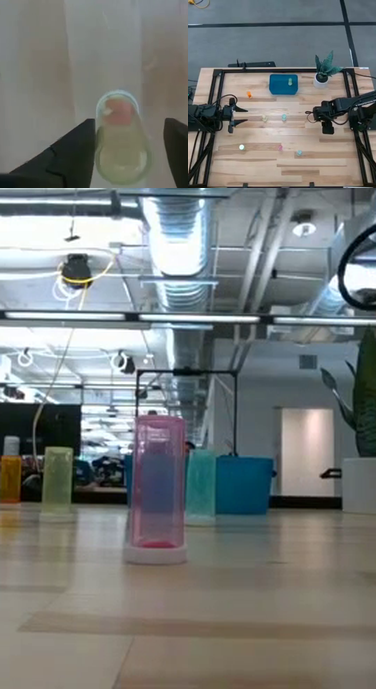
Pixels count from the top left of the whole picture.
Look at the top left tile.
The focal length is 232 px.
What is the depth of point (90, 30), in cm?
13.8
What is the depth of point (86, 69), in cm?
14.3
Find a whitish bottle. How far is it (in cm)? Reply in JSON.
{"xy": [122, 138], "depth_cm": 12.2}
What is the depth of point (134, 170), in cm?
12.0
